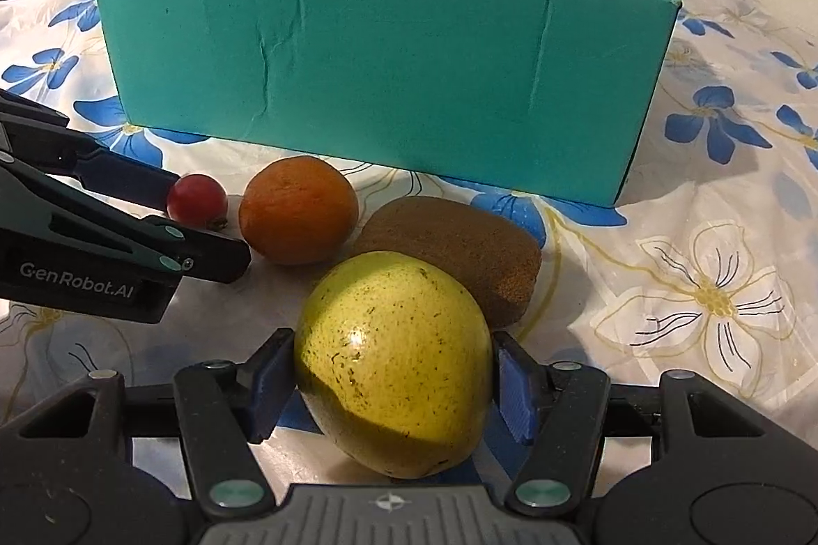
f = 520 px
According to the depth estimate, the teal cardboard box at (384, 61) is 21.8 cm from the camera.
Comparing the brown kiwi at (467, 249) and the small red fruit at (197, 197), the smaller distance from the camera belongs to the brown kiwi.
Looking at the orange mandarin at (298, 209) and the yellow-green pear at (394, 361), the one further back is the orange mandarin.
